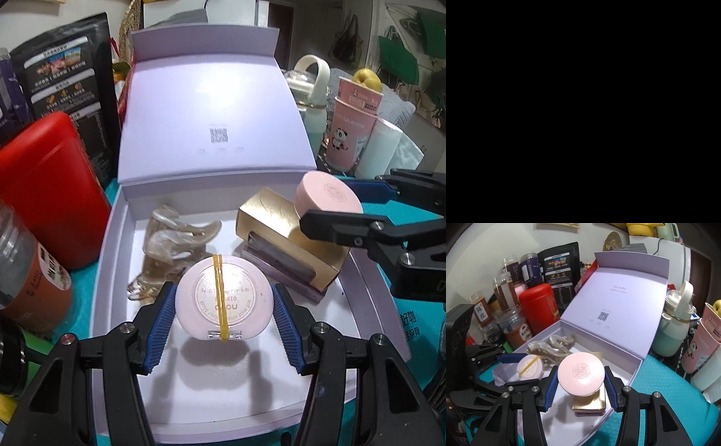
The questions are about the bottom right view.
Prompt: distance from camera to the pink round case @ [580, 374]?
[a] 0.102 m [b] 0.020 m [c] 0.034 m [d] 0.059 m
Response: [a]

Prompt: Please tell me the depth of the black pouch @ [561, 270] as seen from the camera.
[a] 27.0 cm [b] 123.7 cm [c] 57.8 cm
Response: [a]

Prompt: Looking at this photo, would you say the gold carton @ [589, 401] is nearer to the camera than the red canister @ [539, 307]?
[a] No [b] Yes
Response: [b]

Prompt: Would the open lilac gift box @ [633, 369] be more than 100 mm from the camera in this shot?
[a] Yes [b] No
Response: [a]

